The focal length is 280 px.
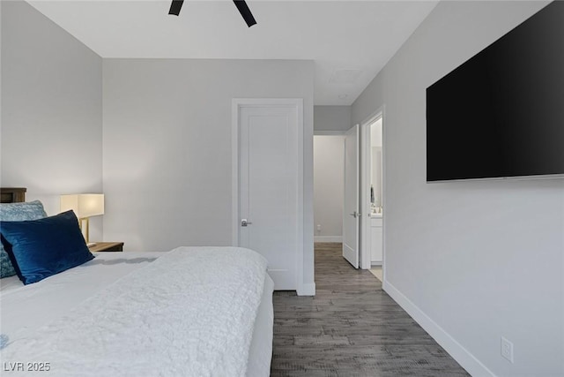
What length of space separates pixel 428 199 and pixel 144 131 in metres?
3.18

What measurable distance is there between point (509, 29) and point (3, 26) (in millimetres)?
3547

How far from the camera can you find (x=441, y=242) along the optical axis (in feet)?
7.47

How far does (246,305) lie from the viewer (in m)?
1.18

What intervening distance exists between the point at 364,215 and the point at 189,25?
3.41 meters

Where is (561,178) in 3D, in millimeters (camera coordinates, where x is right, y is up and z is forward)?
(1271, 44, 1285)

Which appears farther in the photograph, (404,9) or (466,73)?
(404,9)

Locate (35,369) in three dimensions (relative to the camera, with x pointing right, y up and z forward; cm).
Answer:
(-62, -46, 72)

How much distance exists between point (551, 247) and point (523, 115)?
2.14 feet

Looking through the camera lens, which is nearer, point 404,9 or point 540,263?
point 540,263

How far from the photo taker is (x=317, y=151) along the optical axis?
680cm

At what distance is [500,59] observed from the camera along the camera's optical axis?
153 cm

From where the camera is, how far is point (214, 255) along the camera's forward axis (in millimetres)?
1882

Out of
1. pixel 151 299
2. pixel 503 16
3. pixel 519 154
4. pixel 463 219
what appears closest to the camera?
pixel 151 299

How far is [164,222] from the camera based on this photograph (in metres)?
3.40

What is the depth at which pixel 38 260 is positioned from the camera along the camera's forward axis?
164 centimetres

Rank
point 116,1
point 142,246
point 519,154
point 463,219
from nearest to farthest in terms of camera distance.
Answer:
point 519,154 → point 463,219 → point 116,1 → point 142,246

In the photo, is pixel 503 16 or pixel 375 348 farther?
pixel 375 348

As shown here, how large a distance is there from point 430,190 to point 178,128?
2.81 m

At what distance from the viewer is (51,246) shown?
173 cm

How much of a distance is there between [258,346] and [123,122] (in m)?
3.16

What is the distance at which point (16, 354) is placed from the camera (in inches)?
30.8

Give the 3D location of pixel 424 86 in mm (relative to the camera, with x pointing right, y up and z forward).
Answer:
(1269, 912, 2523)
